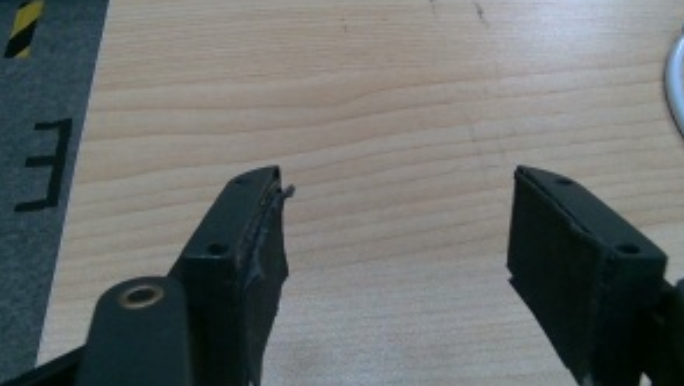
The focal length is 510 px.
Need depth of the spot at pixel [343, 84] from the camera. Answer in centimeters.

20.5 cm

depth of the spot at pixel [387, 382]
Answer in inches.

5.7 in

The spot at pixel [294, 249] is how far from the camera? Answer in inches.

6.6 in

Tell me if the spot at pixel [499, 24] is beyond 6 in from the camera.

Yes

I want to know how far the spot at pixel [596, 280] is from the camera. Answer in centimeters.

7.3 cm

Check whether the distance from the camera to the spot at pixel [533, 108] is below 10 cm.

No

